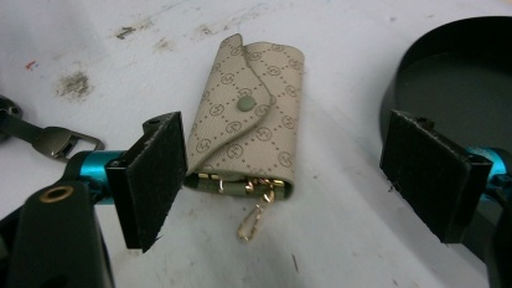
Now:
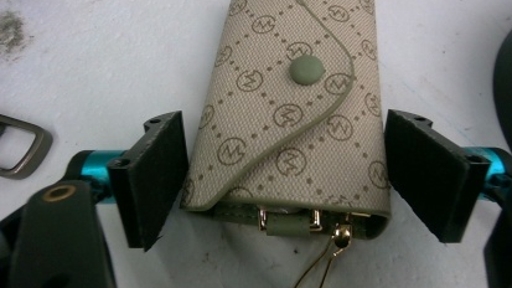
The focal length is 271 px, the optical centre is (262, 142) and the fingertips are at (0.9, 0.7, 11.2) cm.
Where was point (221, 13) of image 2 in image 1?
[209, 69]
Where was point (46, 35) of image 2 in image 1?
[101, 85]
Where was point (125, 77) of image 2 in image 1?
[149, 110]
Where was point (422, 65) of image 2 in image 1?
[336, 99]
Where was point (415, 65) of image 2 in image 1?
[331, 98]
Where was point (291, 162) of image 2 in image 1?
[235, 151]
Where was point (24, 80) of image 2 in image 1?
[88, 112]
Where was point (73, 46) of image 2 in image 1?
[118, 92]
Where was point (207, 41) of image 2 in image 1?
[200, 87]
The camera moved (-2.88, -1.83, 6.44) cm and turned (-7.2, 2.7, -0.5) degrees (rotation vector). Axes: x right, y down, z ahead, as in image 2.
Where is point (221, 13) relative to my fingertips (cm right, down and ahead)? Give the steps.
Match in image 1: (209, 69)
Lens distortion: small
Without the rotation = (209, 69) rotated by (7.2, -2.7, 0.5) degrees = (194, 29)
Disparity in x = 194 - 221 = -27 px
Pixels from centre = 194 - 262 = -68 px
Depth = (focal length * move right - pixels from centre * move ahead) / disparity = (271 * (-2.88) - (-68) * 6.44) / (-27) = (-780.48 - (-437.92)) / (-27) = -342.56 / (-27) = 12.7 cm
Right of the camera = (x - centre x) * depth / focal length = (221 - 262) * 12.7 / 271 = -1.9 cm
Down from the camera = (y - centre y) * depth / focal length = (13 - 142) * 12.7 / 271 = -6.0 cm
Offset = (right, down, depth) - fingertips = (-1.9, -6.0, 12.7) - (0.9, 0.7, 11.2) = (-2.8, -6.7, 1.5) cm
Is that point where the fingertips would close? no
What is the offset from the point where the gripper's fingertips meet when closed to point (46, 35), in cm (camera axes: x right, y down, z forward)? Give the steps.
Match in image 1: (101, 85)
Lens distortion: small
Without the rotation = (101, 85) rotated by (7.2, -2.7, 0.5) degrees = (78, 44)
Disparity in x = 78 - 46 = 32 px
Pixels from centre = 78 - 262 = -184 px
Depth = (focal length * move right - pixels from centre * move ahead) / disparity = (271 * (-2.88) - (-184) * 6.44) / 32 = (-780.48 - (-1184.96)) / 32 = 404.48 / 32 = 12.6 cm
Right of the camera ~ -10.2 cm
Down from the camera ~ -5.0 cm
Offset = (right, down, depth) - fingertips = (-10.2, -5.0, 12.6) - (0.9, 0.7, 11.2) = (-11.1, -5.7, 1.4) cm
Is that point where the fingertips would close? no
